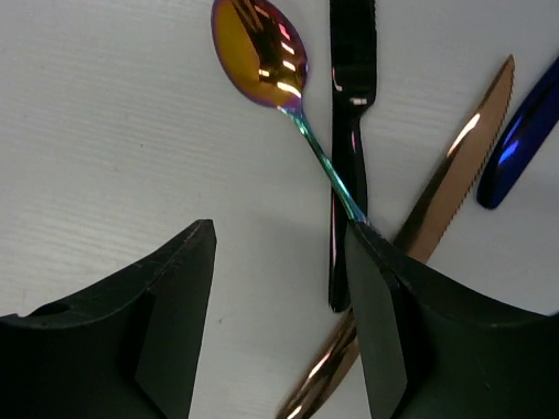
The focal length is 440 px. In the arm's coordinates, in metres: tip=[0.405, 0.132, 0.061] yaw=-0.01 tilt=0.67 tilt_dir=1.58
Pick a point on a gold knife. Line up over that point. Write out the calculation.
Gold knife: pixel (447, 190)
Going straight down, the gripper lands at: (281, 191)
Error right in the image ≈ 0.075 m
Error up in the image ≈ 0.002 m
Image right, in the arm's axes = (cos(yaw), sin(yaw)) = (cos(-0.01), sin(-0.01)) = (1.000, -0.010)
Image up, in the arm's axes = (-sin(yaw), cos(yaw)) = (0.010, 1.000)
Move = error right × image right + error up × image up = 0.075 × (1.000, -0.010) + 0.002 × (0.010, 1.000) = (0.075, 0.001) m
Target = tip + move = (0.405, 0.132) + (0.075, 0.001) = (0.480, 0.133) m
Distance to move = √(0.075² + 0.001²) = 0.075 m
Lined up before moving (within 0.02 m)? 0.075 ≥ 0.02, so no
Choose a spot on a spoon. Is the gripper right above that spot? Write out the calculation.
Spoon: pixel (260, 50)
Going straight down, the gripper lands at: (281, 191)
Error right in the image ≈ -0.008 m
Error up in the image ≈ 0.063 m
Image right, in the arm's axes = (cos(yaw), sin(yaw)) = (cos(-0.01), sin(-0.01)) = (1.000, -0.010)
Image up, in the arm's axes = (-sin(yaw), cos(yaw)) = (0.010, 1.000)
Move = error right × image right + error up × image up = -0.008 × (1.000, -0.010) + 0.063 × (0.010, 1.000) = (-0.007, 0.063) m
Target = tip + move = (0.405, 0.132) + (-0.007, 0.063) = (0.398, 0.195) m
Distance to move = √((-0.007)² + 0.063²) = 0.063 m
Lined up (within 0.02 m)? 0.063 ≥ 0.02, so no
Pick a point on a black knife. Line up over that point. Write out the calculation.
Black knife: pixel (353, 32)
Going straight down, the gripper lands at: (281, 191)
Error right in the image ≈ 0.031 m
Error up in the image ≈ 0.071 m
Image right, in the arm's axes = (cos(yaw), sin(yaw)) = (cos(-0.01), sin(-0.01)) = (1.000, -0.010)
Image up, in the arm's axes = (-sin(yaw), cos(yaw)) = (0.010, 1.000)
Move = error right × image right + error up × image up = 0.031 × (1.000, -0.010) + 0.071 × (0.010, 1.000) = (0.032, 0.071) m
Target = tip + move = (0.405, 0.132) + (0.032, 0.071) = (0.437, 0.203) m
Distance to move = √(0.032² + 0.071²) = 0.078 m
Lined up before moving (within 0.02 m)? 0.078 ≥ 0.02, so no
